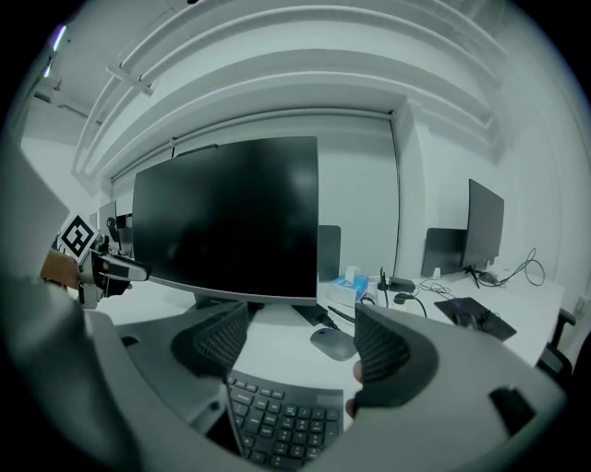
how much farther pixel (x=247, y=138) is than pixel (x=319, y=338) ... 22.4 inches.
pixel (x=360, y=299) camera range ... 17.1 inches.
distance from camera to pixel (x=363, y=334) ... 2.8 inches.
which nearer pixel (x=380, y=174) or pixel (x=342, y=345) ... Pixel (x=342, y=345).
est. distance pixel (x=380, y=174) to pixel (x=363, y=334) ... 37.5 inches.
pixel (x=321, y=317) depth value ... 13.4 inches.
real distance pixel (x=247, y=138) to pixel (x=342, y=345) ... 46.3 inches.
